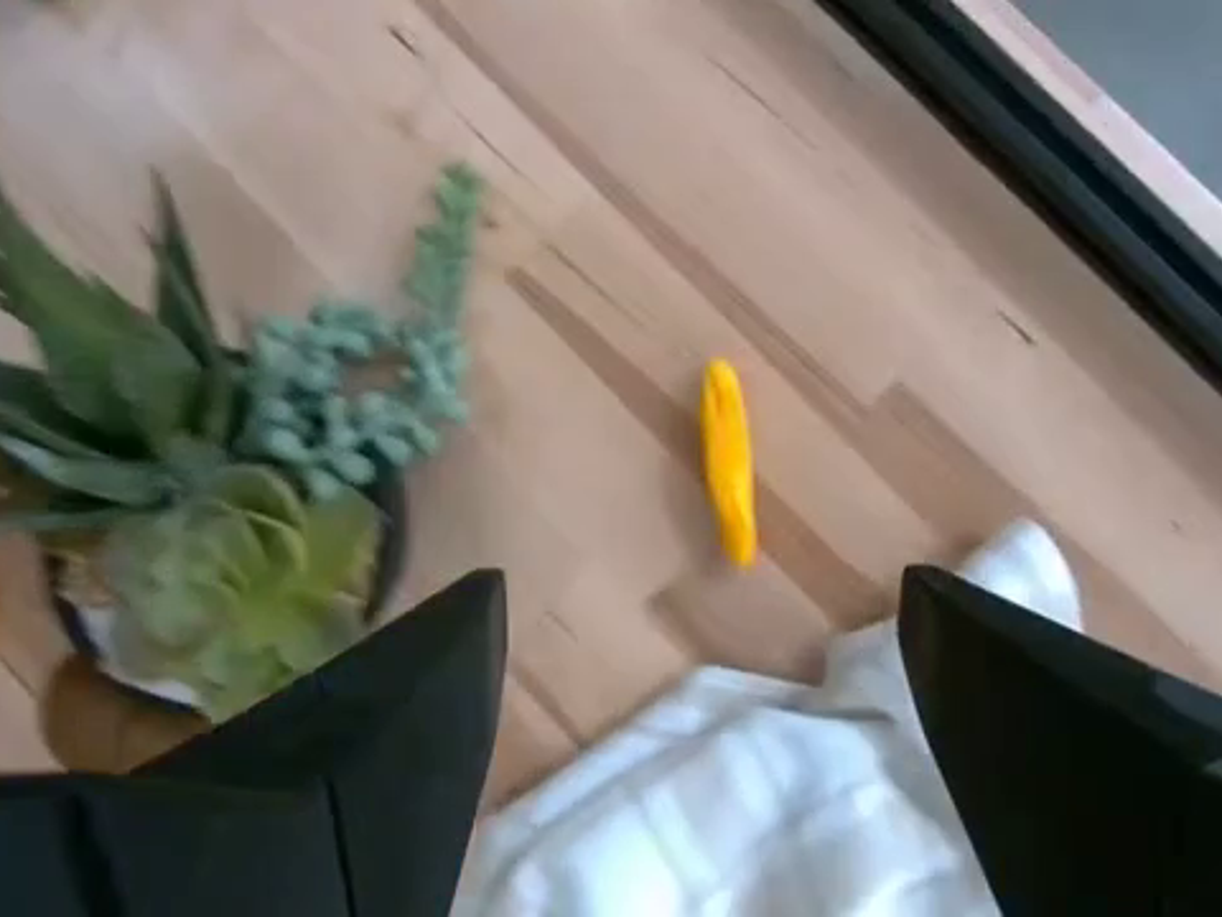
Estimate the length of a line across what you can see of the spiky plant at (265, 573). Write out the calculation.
Real size ≈ 8.2 cm
Opposite edges: (118, 649), (378, 515)
Apparent size = √((378 - 118)² + (649 - 515)²) = 292 px
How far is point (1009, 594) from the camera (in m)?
0.244
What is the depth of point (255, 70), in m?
0.293
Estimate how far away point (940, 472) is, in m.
0.271
